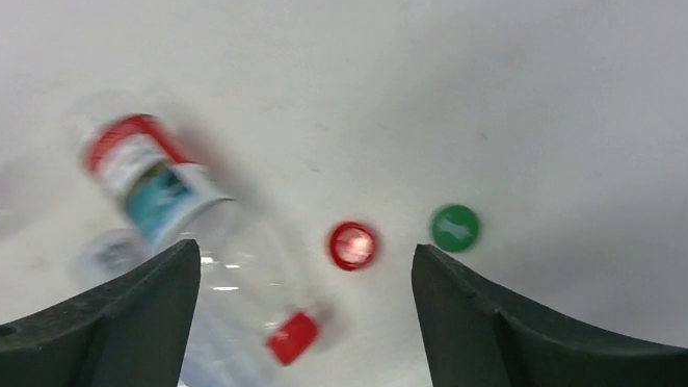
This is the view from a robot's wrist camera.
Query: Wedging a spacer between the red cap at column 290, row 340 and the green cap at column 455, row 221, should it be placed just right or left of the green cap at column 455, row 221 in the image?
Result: left
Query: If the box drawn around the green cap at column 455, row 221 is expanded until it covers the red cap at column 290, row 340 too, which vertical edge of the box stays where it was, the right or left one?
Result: right
